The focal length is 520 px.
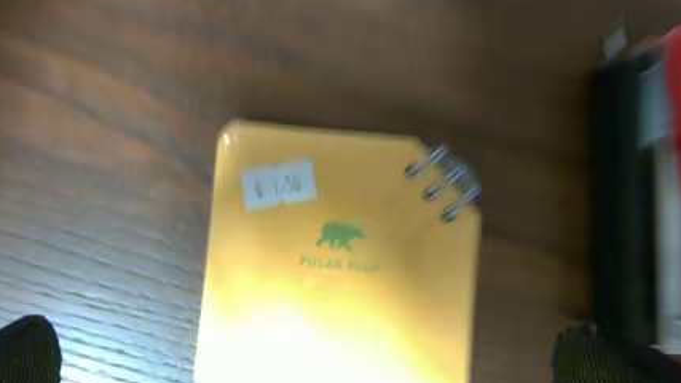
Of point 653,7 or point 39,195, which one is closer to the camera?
point 39,195

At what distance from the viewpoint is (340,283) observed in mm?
154

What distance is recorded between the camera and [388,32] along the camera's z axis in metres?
0.171

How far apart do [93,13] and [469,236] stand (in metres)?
0.137

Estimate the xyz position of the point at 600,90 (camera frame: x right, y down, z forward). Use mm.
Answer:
(84, -33, 173)

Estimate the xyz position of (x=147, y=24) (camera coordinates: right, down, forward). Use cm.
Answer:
(-6.2, -5.4, 16.0)

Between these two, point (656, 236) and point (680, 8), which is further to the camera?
point (680, 8)

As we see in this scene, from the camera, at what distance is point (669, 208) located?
16.4 cm

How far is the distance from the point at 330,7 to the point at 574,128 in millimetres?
91

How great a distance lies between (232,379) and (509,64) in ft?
0.438

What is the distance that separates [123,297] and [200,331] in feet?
0.091

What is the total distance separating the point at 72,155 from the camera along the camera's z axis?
155mm

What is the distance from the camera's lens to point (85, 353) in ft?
0.506

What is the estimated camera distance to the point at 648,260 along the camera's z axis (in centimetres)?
16.3

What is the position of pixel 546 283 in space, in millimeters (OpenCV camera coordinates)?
(66, 30, 175)

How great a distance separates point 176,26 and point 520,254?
0.134 m

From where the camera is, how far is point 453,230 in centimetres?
15.8

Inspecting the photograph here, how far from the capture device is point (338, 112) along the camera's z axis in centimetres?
16.8

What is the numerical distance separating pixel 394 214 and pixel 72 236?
0.325ft

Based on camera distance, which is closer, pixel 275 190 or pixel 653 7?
pixel 275 190

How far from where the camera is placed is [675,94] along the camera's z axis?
16.3 centimetres
